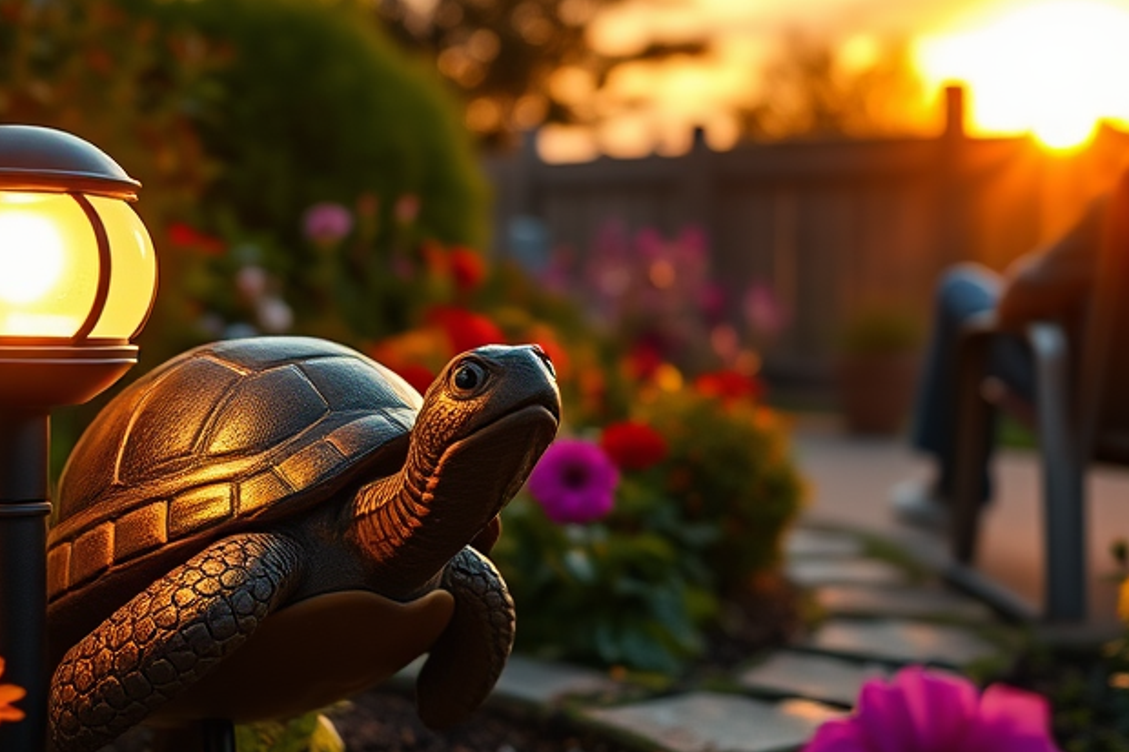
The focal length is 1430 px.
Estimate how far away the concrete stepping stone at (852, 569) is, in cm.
416.4
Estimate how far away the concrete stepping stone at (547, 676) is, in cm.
285.4
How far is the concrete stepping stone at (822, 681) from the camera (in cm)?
298.8
